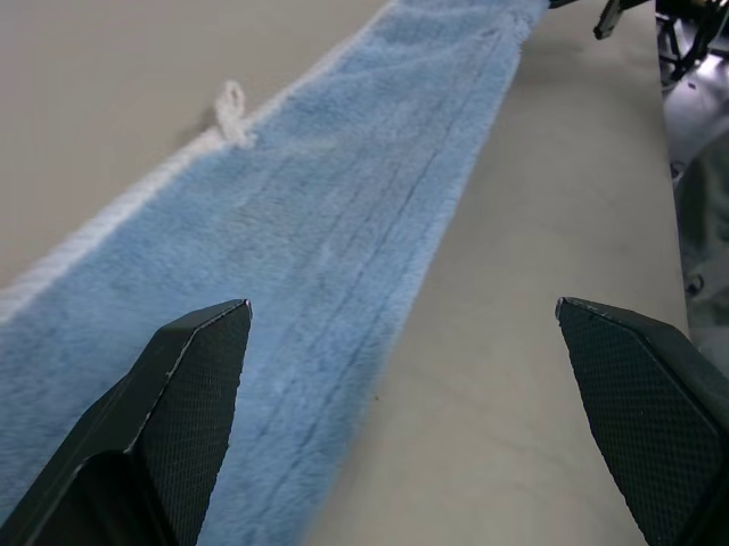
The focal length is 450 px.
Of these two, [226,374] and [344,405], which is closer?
[226,374]

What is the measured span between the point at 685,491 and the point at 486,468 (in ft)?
0.298

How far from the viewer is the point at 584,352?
0.091 m

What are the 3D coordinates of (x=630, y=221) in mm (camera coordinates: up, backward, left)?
(30, -242, -144)

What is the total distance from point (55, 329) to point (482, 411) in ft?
0.461

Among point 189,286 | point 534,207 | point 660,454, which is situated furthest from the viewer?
point 534,207

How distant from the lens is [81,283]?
14.7cm

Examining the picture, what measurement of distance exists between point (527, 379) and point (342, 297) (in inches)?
3.03

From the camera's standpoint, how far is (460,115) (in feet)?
0.784

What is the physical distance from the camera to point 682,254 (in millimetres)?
235

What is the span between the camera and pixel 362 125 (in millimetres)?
221

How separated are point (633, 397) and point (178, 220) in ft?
0.504

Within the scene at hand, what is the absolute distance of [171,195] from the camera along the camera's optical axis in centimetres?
17.5

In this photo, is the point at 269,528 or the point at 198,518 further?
the point at 269,528

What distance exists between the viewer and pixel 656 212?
9.91 inches

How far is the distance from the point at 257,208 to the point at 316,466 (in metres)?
0.099

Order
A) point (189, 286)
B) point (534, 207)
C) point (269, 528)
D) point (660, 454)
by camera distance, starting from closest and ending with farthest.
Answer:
point (660, 454) < point (269, 528) < point (189, 286) < point (534, 207)

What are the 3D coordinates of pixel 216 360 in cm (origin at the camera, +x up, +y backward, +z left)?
(-1.5, -8.2, 2.7)

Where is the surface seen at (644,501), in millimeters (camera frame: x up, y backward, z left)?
(-36, -71, -45)

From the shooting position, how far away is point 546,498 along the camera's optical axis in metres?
0.144

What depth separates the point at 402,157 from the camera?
212 mm

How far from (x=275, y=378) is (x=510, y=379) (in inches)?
3.46

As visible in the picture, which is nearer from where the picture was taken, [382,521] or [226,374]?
[226,374]
